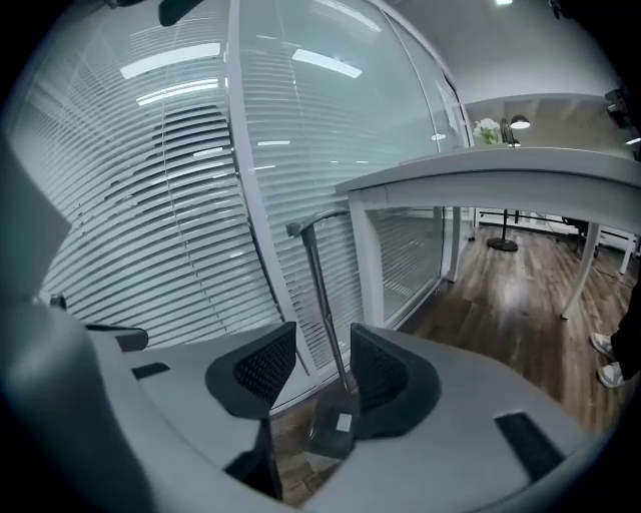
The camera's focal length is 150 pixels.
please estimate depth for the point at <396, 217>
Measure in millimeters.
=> Around 575 mm
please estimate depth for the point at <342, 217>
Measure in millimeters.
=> Around 438 mm
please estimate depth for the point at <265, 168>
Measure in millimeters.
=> Around 308 mm
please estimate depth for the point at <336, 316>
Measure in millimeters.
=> Around 497 mm
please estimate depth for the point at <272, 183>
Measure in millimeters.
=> Around 323 mm
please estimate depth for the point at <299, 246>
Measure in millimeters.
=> Around 386 mm
